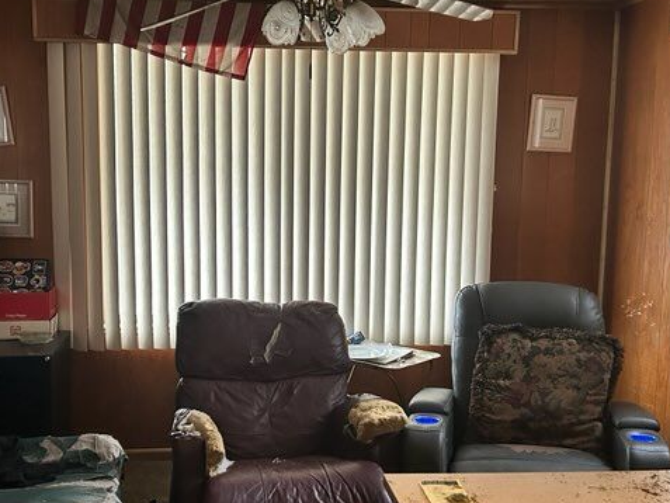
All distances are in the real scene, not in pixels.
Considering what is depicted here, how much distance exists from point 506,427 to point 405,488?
103 centimetres

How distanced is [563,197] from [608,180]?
25 centimetres

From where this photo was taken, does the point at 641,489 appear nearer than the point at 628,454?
Yes

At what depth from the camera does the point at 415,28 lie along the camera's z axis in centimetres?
434

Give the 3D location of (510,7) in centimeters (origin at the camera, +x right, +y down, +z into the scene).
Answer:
(90, -126, 450)

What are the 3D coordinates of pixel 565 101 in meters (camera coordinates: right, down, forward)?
(1.22, -0.79, 4.61)

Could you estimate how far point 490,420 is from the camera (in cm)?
354

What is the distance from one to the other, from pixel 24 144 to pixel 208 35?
1.06 metres

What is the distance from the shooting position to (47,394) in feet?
12.4

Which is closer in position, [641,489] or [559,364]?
[641,489]

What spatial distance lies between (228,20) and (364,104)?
2.65ft

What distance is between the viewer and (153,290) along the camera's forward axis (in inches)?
173

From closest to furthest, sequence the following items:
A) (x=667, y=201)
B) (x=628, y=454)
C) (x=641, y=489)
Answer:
1. (x=641, y=489)
2. (x=628, y=454)
3. (x=667, y=201)

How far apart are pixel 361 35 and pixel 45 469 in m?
1.86

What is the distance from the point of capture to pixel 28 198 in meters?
4.27

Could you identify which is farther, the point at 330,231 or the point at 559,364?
the point at 330,231

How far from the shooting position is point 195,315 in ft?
12.0

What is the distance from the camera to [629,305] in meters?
4.46

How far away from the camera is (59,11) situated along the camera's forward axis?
406 cm

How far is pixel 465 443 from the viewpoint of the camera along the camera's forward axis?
3.59m

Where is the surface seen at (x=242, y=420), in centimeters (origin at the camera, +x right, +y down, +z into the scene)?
(-39, 71, 359)

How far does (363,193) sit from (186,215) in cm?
92

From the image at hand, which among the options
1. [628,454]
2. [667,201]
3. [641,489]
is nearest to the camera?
[641,489]
